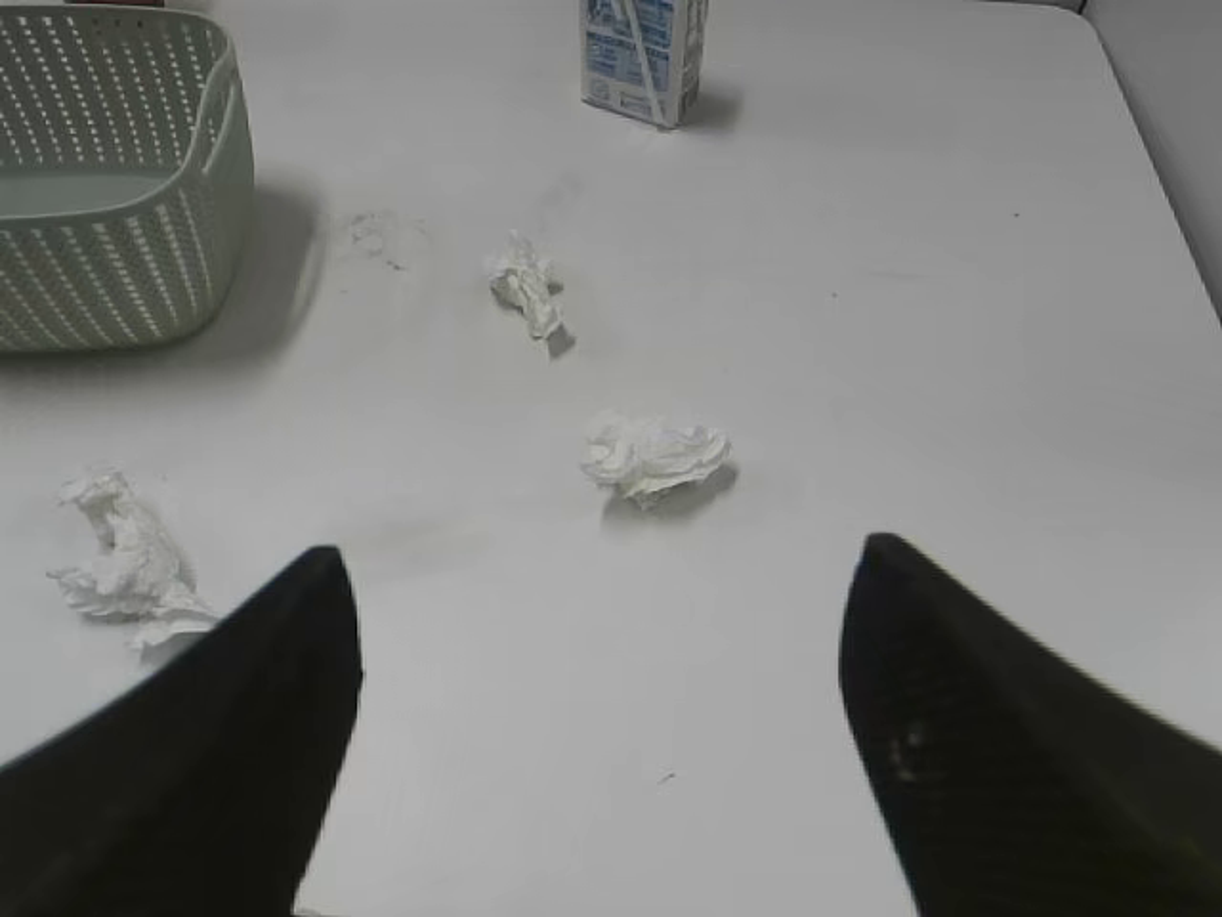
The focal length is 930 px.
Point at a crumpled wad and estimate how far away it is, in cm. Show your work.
Location: (653, 457)
Opposite edges: (584, 455), (712, 473)
Apparent span = √((712 - 584)² + (473 - 455)²) = 129 px
True span ≈ 5.2 cm
Depth = focal length × true span / apparent span = 930 × 5.2 / 129 = 37.5 cm
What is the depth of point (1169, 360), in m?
0.429
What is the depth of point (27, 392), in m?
0.439
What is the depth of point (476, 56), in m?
0.598
